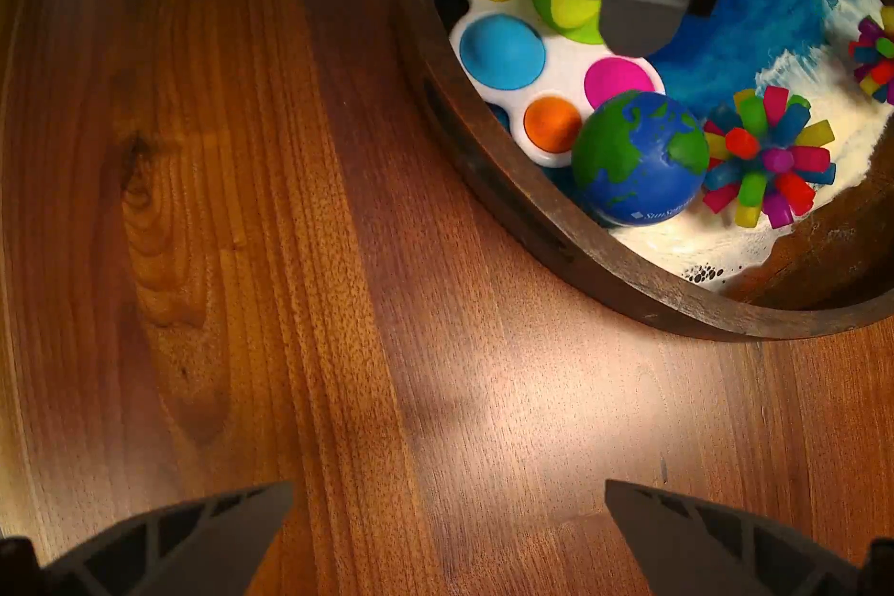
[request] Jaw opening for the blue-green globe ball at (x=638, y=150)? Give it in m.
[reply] Around 0.061 m across.
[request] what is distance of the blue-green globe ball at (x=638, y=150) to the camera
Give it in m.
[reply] 0.192 m or so.
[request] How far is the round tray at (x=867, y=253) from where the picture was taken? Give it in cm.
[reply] That's 26.7 cm.
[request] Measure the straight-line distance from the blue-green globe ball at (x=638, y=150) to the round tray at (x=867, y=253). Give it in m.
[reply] About 0.212 m.
